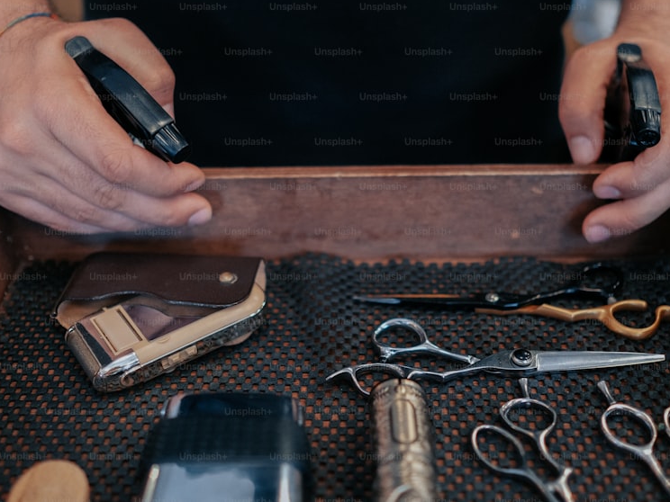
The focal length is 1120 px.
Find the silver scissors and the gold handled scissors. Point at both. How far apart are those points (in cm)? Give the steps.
Silver scissors: at (477, 364), depth ~ 52.4 cm
Gold handled scissors: at (538, 306), depth ~ 56.1 cm
Offset across the image ~ 4.2 cm
Depth offset = 56.1 - 52.4 = 3.7 cm
Distance = sqrt(offset across the image**2 + depth offset**2) = sqrt(4.2**2 + 3.7**2) = 5.6 cm
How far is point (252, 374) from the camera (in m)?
0.530
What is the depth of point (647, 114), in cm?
55.1
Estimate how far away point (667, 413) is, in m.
0.500
